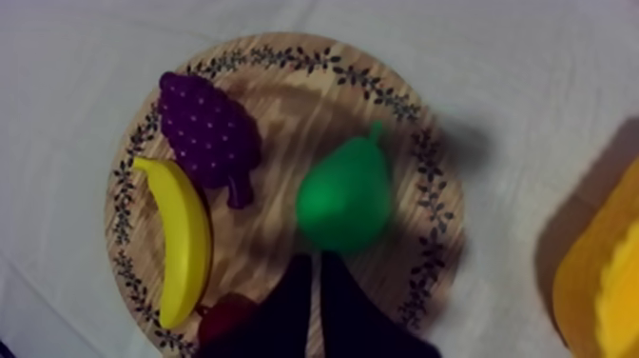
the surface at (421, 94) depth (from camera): 11.2 inches
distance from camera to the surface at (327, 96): 11.2 inches
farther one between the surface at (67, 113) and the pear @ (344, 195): The surface at (67, 113)
